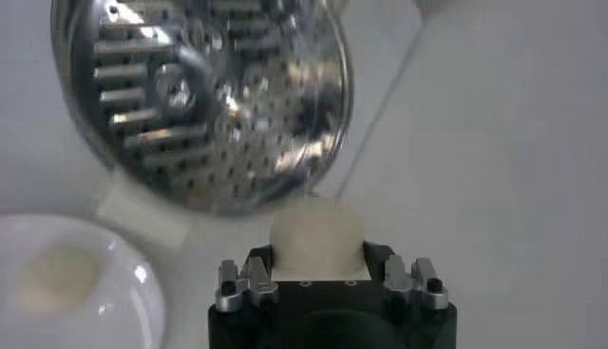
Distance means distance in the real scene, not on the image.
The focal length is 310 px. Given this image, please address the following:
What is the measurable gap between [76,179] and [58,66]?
0.23m

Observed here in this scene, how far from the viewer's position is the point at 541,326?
0.34 metres

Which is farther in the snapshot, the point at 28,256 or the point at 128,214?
the point at 28,256

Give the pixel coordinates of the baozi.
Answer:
(317, 231)

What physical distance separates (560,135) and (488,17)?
365mm

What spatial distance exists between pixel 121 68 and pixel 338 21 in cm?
25.0

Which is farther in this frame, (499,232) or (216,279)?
(216,279)

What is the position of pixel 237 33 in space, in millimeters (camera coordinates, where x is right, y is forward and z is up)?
(-85, 382, 180)

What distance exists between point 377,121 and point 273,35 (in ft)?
1.21

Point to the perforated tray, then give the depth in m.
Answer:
(204, 95), 0.362 m

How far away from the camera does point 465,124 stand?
0.55m

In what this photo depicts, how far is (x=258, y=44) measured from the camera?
39.8 centimetres

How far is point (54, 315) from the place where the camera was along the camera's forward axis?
15.65 inches

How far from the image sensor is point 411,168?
1.901 feet

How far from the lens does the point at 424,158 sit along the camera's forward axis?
57.3 cm

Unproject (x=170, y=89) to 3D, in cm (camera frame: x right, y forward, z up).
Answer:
(-14.9, 34.0, 9.9)

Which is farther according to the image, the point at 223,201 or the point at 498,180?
the point at 498,180

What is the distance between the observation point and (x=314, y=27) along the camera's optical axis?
0.40 m

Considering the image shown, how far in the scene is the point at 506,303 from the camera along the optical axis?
14.49 inches
